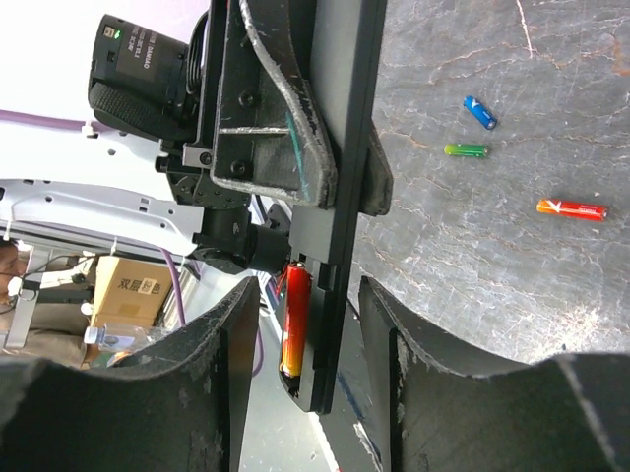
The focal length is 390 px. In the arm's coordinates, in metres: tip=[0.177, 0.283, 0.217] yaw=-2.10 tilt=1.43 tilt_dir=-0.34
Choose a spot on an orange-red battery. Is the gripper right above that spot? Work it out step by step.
Orange-red battery: pixel (567, 208)
Spot straight below the gripper: (307, 283)
Offset right in the image ~ 0.041 m
Offset up in the image ~ 0.082 m
Image right, in the arm's axes = (cos(yaw), sin(yaw)) = (cos(-2.10), sin(-2.10)) = (-0.505, -0.863)
Image up, in the arm's axes = (-sin(yaw), cos(yaw)) = (0.863, -0.505)
Move = offset right * image right + offset up * image up = 0.041 * (-0.505, -0.863) + 0.082 * (0.863, -0.505) = (0.050, -0.077) m
Goal = tip + move = (0.177, 0.283) + (0.050, -0.077) = (0.227, 0.206) m
Length of the move = sqrt(0.050**2 + (-0.077)**2) = 0.092 m
Lined up (within 0.02 m)? 0.092 >= 0.02, so no
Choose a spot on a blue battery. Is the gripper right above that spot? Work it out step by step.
Blue battery: pixel (479, 112)
Spot straight below the gripper: (307, 283)
Offset right in the image ~ 0.002 m
Offset up in the image ~ 0.199 m
Image right, in the arm's axes = (cos(yaw), sin(yaw)) = (cos(-2.10), sin(-2.10)) = (-0.505, -0.863)
Image up, in the arm's axes = (-sin(yaw), cos(yaw)) = (0.863, -0.505)
Move = offset right * image right + offset up * image up = 0.002 * (-0.505, -0.863) + 0.199 * (0.863, -0.505) = (0.171, -0.102) m
Goal = tip + move = (0.177, 0.283) + (0.171, -0.102) = (0.348, 0.181) m
Length of the move = sqrt(0.171**2 + (-0.102)**2) = 0.199 m
Lined up (within 0.02 m)? 0.199 >= 0.02, so no
